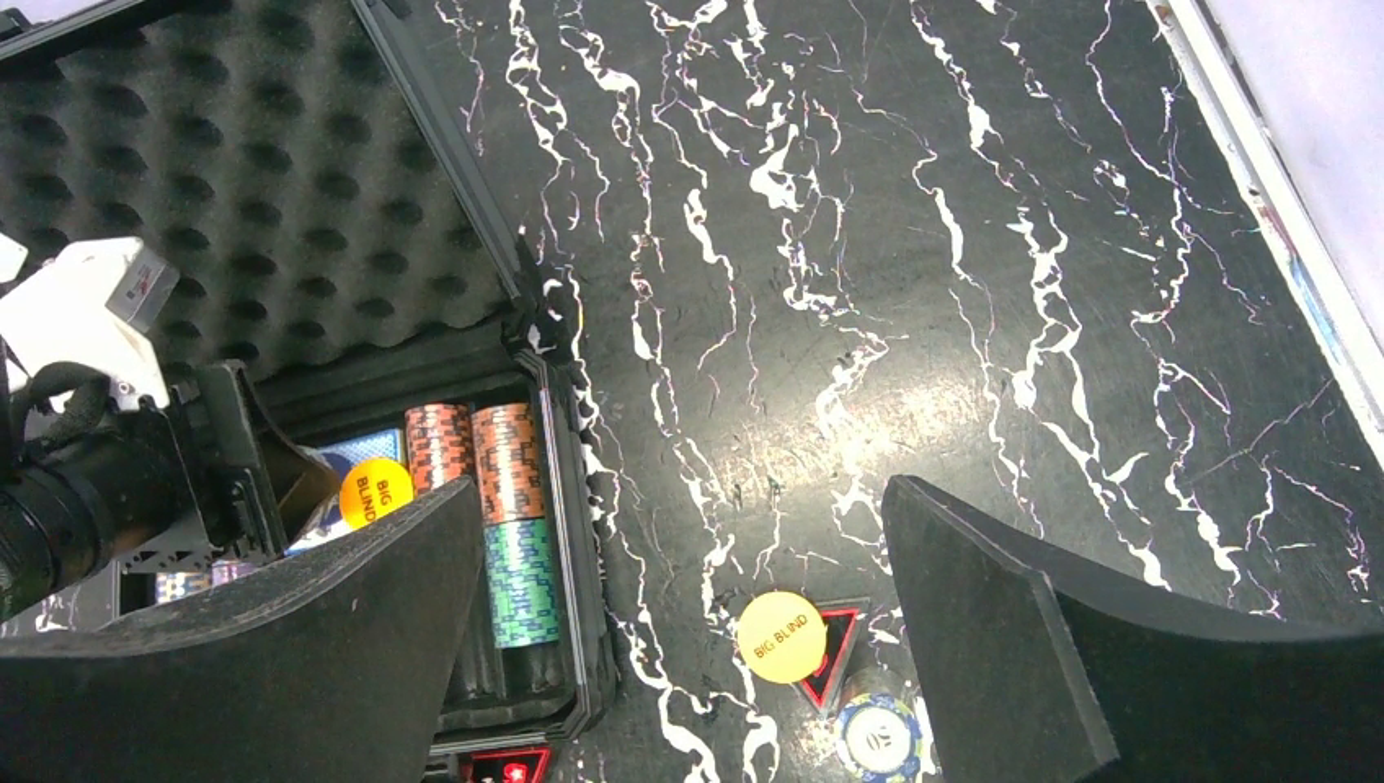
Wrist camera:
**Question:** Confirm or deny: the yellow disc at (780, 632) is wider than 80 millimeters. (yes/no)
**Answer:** No.

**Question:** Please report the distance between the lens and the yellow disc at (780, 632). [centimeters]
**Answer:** It's about 38.4 centimeters away.

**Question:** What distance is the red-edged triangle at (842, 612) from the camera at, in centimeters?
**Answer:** It's roughly 38.6 centimeters from the lens.

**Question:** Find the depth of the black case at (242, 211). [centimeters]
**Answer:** Depth: 38.3 centimeters.

